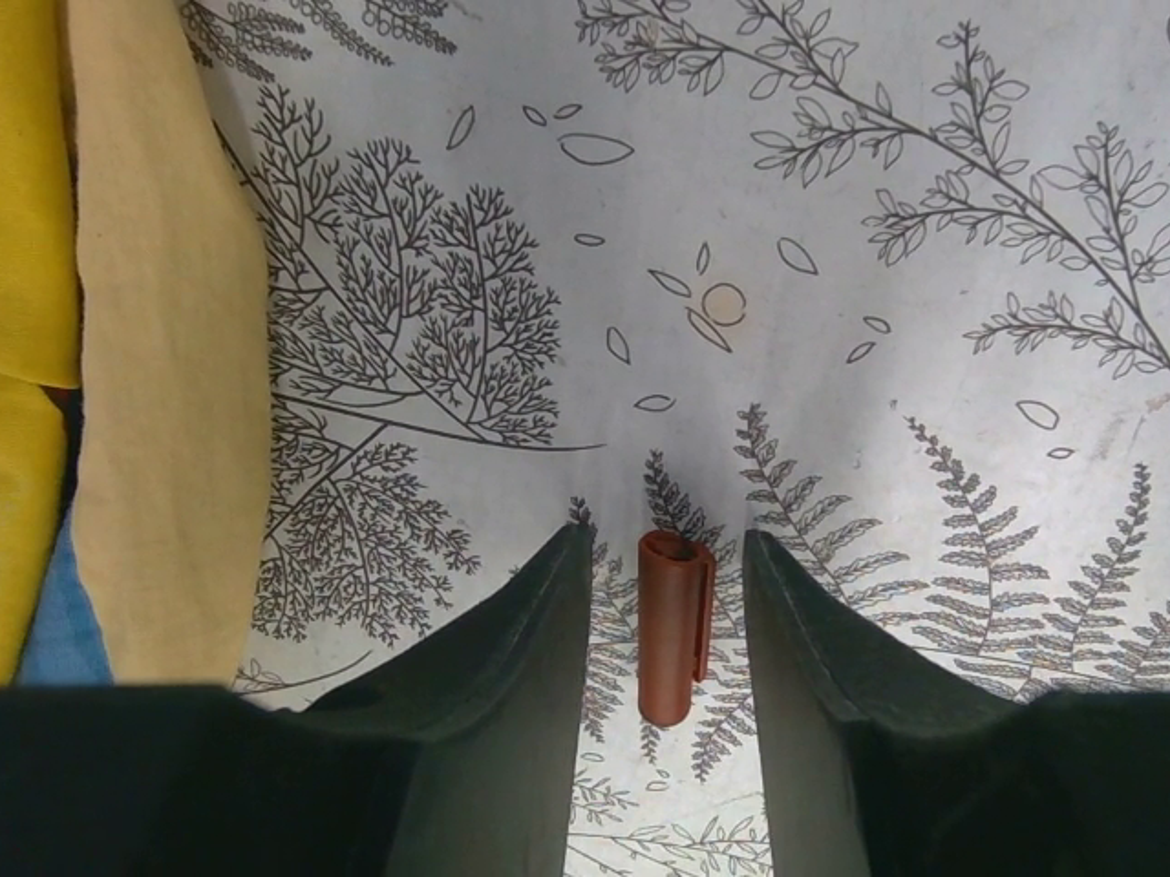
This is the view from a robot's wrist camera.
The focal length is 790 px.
For the red-brown marker cap, the width is 1.4 cm.
